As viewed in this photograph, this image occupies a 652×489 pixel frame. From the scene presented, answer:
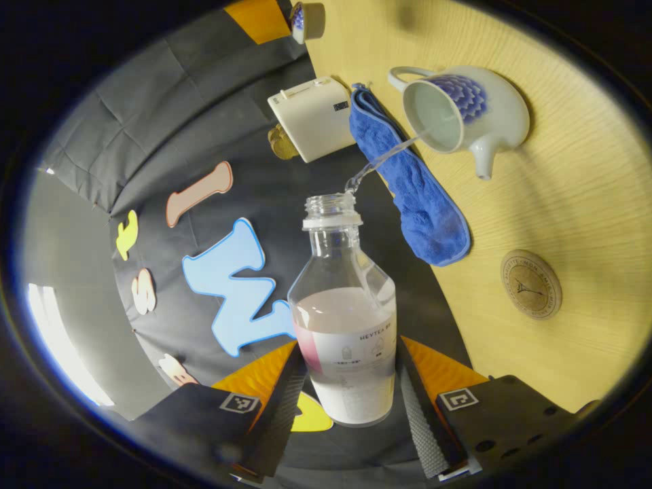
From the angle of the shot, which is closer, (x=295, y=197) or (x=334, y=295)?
(x=334, y=295)

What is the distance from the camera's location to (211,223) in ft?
2.046

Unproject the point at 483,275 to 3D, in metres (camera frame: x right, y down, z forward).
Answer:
(0.251, 0.056, 0.278)

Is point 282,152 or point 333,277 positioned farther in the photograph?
point 282,152

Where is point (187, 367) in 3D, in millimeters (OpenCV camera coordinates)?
(-607, 578, 637)

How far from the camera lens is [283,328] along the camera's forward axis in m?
0.576

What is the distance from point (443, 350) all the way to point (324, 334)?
0.614 metres

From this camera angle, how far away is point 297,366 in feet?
0.355

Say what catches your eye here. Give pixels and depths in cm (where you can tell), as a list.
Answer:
- open teapot [461,112]
- bottle [343,326]: 9.1 cm

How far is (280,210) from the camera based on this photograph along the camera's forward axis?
58.2cm

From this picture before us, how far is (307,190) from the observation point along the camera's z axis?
22.43 inches

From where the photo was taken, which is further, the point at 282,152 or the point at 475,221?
the point at 282,152

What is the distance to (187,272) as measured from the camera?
652 mm

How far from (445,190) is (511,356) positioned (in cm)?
37.2

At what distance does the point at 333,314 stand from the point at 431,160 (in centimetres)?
29.2

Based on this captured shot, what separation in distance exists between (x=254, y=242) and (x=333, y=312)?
554 mm

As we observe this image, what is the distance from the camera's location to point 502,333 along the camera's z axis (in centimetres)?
26.8

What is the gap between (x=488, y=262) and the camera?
0.811ft
